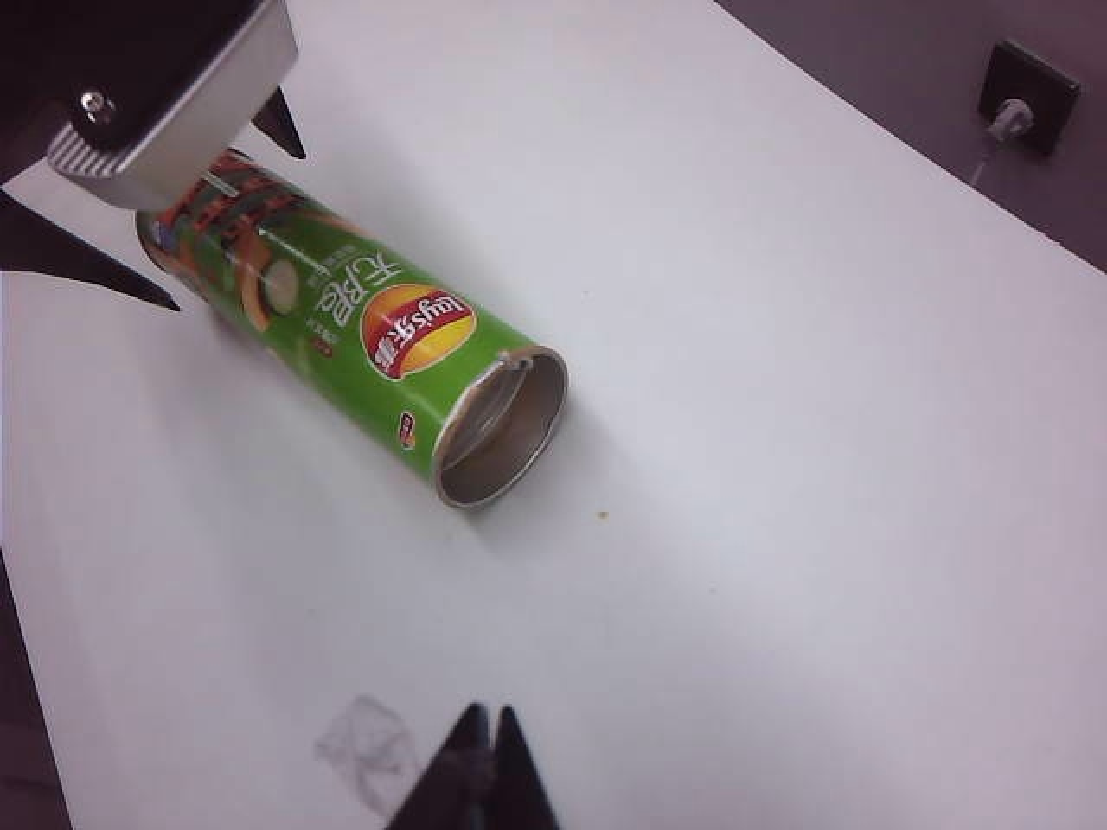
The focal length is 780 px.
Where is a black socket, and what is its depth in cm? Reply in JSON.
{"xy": [1024, 89], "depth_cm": 75.3}
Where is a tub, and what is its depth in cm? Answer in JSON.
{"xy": [372, 331], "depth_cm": 28.8}
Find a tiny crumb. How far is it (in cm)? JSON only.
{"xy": [711, 592], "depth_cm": 29.5}
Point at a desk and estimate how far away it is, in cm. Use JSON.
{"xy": [831, 434], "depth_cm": 31.4}
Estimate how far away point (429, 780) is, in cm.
8.2
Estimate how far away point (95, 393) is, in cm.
40.2
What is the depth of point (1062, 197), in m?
0.80
